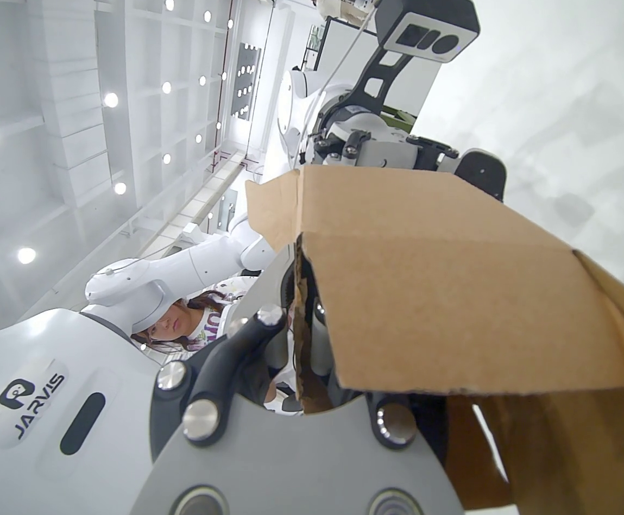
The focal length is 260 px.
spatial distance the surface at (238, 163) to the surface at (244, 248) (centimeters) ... 639.5
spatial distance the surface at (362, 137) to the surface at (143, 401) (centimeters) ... 42.8
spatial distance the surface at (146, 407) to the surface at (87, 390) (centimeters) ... 7.8
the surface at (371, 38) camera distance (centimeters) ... 117.1
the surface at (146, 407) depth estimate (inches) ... 13.8
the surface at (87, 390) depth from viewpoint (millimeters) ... 307
